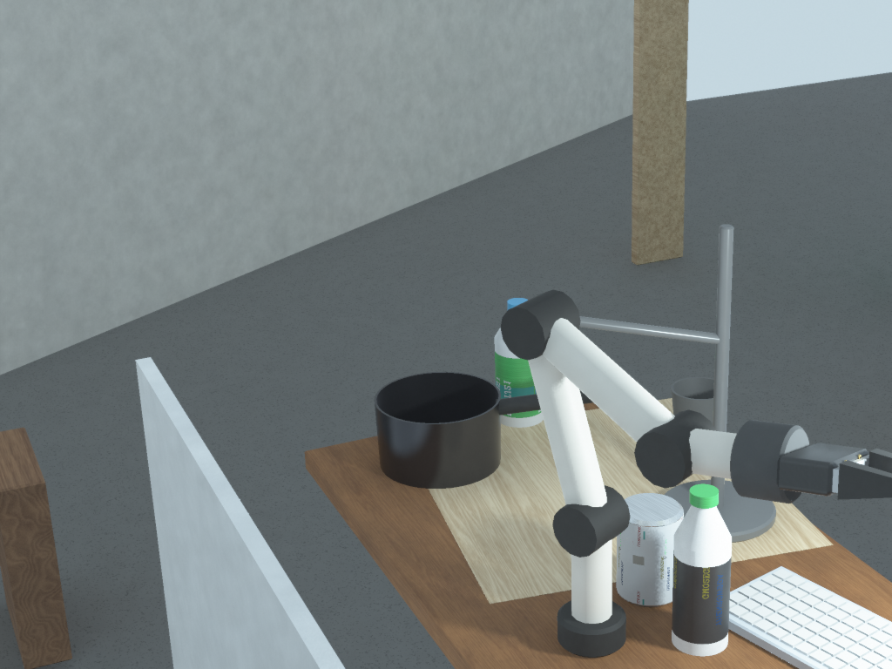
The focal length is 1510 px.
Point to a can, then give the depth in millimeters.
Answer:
(648, 550), 1670 millimeters

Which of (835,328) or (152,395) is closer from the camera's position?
(152,395)

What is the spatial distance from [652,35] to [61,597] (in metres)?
2.69

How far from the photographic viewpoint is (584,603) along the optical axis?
160.6cm

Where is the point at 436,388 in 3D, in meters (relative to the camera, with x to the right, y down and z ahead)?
(-0.013, 0.076, 2.110)

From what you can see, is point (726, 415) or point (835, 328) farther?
point (835, 328)

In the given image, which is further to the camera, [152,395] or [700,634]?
[152,395]

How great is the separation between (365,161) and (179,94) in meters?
0.95

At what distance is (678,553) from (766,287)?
10.770 ft

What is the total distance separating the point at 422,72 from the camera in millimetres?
5604

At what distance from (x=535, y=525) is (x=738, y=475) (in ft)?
1.78

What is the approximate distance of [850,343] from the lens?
14.151 ft

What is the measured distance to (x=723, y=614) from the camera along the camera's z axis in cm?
160.1

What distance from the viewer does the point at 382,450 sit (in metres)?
2.02

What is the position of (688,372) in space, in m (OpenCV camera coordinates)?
(0.668, 0.104, 4.168)

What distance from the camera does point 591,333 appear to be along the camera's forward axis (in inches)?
175.55

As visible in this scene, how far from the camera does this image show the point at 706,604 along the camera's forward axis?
62.50 inches

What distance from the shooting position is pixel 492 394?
6.758ft
